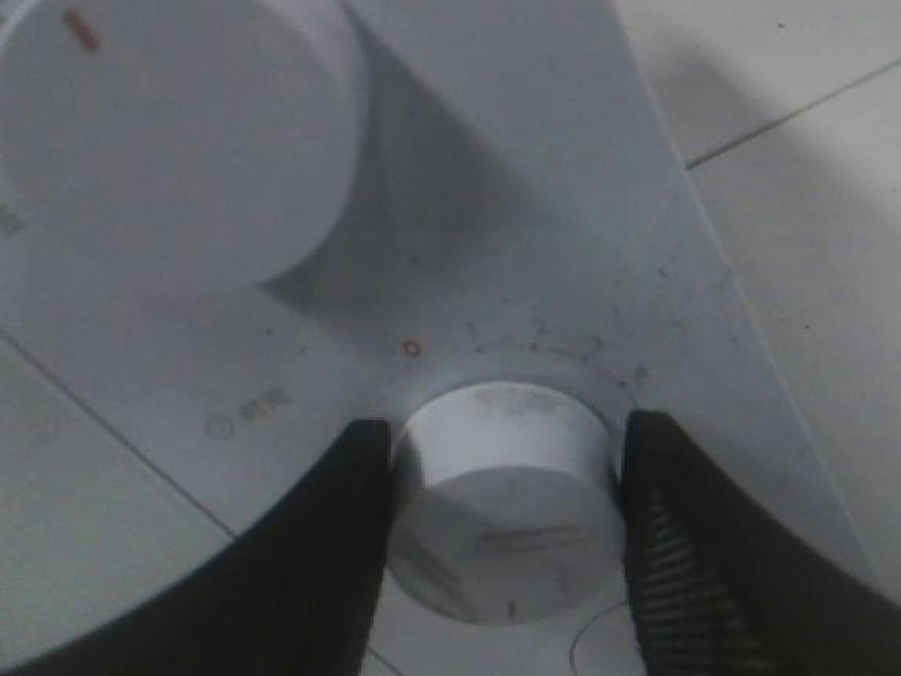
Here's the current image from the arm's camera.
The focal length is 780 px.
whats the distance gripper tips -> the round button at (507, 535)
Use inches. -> 0.4
